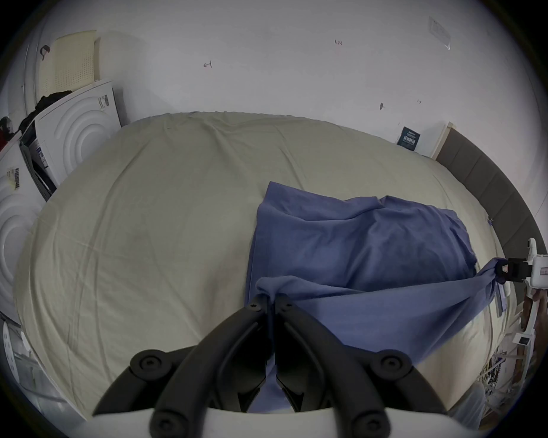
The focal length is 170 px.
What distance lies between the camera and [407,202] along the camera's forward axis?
304 mm

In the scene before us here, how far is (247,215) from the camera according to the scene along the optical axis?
257 millimetres

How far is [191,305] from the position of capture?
0.16 meters

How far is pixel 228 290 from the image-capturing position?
0.18 meters

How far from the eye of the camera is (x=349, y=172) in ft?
1.28

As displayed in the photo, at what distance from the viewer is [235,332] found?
0.06 meters

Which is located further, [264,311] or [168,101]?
[168,101]

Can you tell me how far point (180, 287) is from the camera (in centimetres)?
17.1

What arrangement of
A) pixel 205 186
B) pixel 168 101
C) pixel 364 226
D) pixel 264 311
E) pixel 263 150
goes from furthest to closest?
pixel 168 101
pixel 263 150
pixel 205 186
pixel 364 226
pixel 264 311

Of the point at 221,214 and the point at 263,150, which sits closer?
the point at 221,214

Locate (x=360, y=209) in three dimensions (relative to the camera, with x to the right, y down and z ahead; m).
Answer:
(0.144, -0.016, 0.259)

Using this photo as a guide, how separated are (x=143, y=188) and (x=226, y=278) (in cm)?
26.6

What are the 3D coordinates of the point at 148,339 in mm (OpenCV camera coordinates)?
(-141, 136, 122)

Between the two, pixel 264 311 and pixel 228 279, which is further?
pixel 228 279

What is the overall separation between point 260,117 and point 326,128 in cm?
29.3

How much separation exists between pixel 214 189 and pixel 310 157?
25.7 centimetres

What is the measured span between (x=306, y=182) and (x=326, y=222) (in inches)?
4.98

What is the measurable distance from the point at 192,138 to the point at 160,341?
1.669ft

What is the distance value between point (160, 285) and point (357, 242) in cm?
27.3

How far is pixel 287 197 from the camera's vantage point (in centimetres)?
27.1

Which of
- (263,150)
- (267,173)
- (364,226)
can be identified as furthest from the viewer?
(263,150)

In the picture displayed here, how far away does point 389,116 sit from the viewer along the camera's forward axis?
752mm

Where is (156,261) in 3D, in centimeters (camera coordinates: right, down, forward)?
(-15.9, 5.6, 18.7)
